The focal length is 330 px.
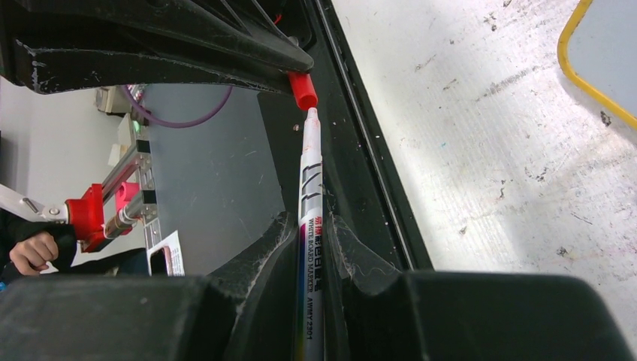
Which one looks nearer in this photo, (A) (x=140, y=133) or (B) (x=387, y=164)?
(B) (x=387, y=164)

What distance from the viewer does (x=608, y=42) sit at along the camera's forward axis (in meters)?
0.219

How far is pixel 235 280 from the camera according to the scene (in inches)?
2.85

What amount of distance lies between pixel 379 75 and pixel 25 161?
2599 millimetres

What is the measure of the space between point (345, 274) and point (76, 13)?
0.130 meters

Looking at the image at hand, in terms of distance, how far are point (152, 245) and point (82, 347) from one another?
761 mm

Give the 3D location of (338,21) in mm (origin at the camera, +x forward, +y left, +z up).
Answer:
(382, -26, 186)

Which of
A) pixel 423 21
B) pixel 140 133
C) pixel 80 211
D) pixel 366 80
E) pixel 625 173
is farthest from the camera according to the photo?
pixel 80 211

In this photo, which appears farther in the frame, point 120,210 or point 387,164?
point 120,210

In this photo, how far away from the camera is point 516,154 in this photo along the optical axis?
0.254m

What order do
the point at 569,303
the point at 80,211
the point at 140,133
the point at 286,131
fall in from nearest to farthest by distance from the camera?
the point at 569,303
the point at 286,131
the point at 140,133
the point at 80,211

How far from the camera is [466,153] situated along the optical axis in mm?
279

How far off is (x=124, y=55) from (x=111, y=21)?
0.051 feet

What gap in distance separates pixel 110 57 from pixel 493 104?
267 mm

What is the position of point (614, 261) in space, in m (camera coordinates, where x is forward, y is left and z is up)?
(0.213, -0.197, -0.054)

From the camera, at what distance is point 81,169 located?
89.54 inches

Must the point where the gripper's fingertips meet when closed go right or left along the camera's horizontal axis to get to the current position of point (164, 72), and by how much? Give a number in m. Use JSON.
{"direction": "left", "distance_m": 0.069}

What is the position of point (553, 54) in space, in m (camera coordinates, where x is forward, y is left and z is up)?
(0.240, -0.177, 0.094)

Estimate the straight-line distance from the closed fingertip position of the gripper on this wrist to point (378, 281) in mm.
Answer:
79

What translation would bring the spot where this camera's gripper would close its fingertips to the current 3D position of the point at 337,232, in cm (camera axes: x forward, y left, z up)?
(-3.7, -1.0, 0.0)

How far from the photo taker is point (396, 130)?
1.065 feet

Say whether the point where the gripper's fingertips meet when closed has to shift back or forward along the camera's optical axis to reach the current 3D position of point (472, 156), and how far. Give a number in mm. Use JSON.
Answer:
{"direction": "forward", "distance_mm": 126}

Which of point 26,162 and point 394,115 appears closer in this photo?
point 394,115

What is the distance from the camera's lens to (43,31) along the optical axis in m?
0.121

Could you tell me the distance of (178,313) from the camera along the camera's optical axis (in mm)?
30

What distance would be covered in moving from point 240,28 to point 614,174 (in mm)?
253

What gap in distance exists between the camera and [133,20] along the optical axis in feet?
0.424
